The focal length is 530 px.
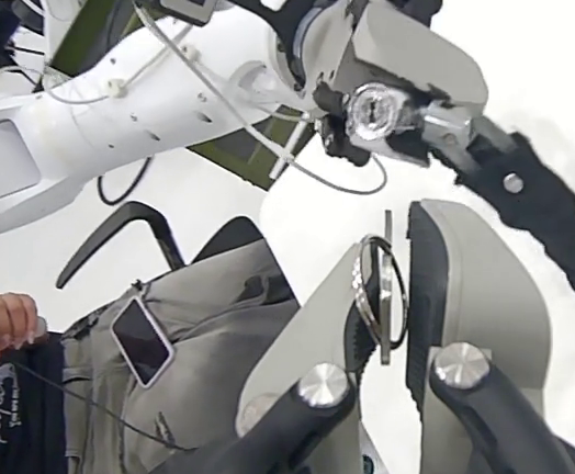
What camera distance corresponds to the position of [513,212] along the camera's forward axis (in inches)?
7.72

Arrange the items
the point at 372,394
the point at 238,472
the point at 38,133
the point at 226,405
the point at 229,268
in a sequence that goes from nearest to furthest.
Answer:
the point at 238,472, the point at 38,133, the point at 372,394, the point at 226,405, the point at 229,268

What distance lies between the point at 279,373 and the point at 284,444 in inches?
0.74

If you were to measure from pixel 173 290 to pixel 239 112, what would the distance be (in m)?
0.559

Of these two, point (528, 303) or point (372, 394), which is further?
point (372, 394)

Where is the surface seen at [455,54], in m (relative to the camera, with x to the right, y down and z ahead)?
(0.066, -0.075, 0.205)

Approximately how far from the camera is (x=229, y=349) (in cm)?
78.7

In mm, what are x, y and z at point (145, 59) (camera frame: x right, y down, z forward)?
(-102, -128, 410)

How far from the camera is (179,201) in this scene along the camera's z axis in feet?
7.010

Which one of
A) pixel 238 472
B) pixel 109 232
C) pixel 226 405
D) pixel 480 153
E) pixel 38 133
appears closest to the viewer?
pixel 238 472

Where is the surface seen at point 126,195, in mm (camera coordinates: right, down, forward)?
(-659, -168, 2366)

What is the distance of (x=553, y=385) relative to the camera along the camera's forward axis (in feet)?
1.295

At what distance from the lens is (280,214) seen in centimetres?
72.6

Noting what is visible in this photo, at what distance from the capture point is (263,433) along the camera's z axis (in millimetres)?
83

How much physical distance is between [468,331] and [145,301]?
0.882m

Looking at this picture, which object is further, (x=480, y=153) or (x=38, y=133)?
(x=38, y=133)

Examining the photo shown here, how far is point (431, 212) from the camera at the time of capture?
10.8 centimetres

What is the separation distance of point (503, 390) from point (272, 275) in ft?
2.386

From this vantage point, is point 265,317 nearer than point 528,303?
No

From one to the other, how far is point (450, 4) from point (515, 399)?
2.155ft

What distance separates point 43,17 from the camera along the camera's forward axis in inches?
86.40

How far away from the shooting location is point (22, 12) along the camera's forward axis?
7.377 feet

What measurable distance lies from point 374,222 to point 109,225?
62.1 cm
